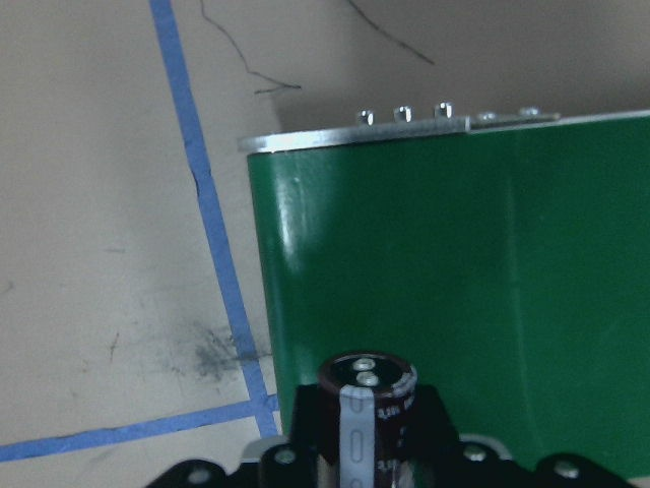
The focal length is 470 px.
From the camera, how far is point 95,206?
0.784 ft

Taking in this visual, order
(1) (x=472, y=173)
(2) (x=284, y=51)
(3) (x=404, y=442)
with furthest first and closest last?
(2) (x=284, y=51) → (1) (x=472, y=173) → (3) (x=404, y=442)

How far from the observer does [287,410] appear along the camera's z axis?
191mm

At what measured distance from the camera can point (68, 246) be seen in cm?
24.3

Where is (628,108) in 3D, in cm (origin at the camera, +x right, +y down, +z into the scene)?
(15.0, -6.8, 23.5)

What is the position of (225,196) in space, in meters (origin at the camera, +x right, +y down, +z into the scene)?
(-0.053, -0.024, 0.239)

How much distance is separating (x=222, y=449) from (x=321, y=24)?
23.6cm

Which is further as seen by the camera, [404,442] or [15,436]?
[15,436]

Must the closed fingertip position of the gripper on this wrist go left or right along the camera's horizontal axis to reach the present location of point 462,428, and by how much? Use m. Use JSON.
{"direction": "right", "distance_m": 0.041}

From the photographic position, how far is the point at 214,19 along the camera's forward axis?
0.723 ft

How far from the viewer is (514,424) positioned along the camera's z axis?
18.7cm

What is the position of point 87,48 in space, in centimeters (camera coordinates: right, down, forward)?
(-11.4, -9.2, 22.2)

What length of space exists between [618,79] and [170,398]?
0.289m

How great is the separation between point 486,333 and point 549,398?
0.038 meters

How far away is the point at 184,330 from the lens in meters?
0.255

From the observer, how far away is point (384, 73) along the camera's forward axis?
0.228 metres

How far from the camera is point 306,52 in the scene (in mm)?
225

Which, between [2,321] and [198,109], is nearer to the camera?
[198,109]

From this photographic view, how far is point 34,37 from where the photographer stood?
0.220 metres

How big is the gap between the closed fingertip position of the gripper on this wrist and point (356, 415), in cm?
3.0

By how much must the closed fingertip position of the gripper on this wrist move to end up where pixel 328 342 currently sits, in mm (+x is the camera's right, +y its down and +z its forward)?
(-12, -21, 19)

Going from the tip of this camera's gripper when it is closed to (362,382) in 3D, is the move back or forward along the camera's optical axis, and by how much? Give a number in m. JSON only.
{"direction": "back", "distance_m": 0.022}

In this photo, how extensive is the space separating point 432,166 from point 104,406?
0.225 metres

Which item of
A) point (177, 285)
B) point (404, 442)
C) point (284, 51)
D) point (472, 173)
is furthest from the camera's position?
point (177, 285)

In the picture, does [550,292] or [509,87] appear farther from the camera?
[509,87]

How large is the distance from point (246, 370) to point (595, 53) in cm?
24.3

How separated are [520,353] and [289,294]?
9.2cm
